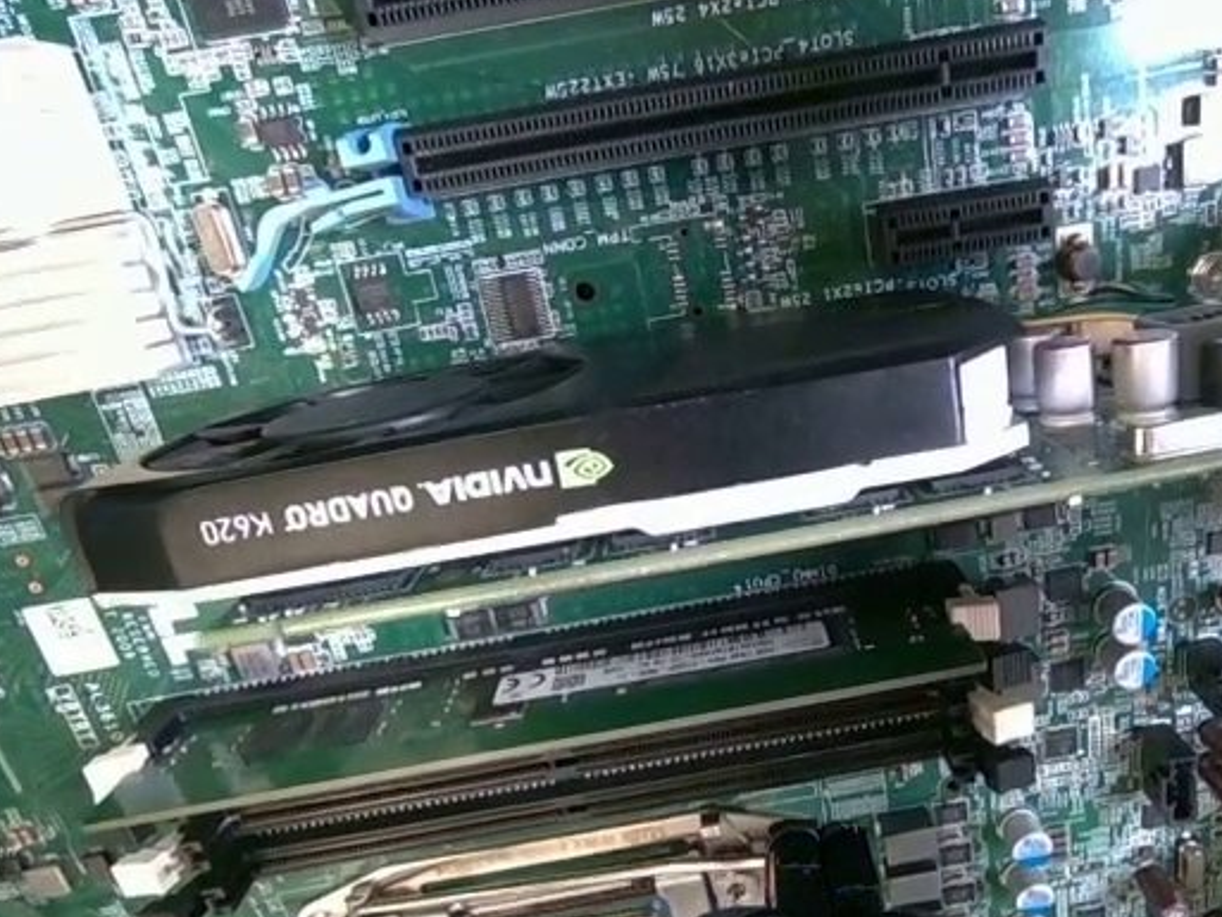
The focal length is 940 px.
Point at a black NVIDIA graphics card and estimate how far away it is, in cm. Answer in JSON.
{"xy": [796, 410], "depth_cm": 8.1}
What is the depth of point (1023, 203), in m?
0.134
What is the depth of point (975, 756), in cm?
16.3
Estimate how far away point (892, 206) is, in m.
0.136
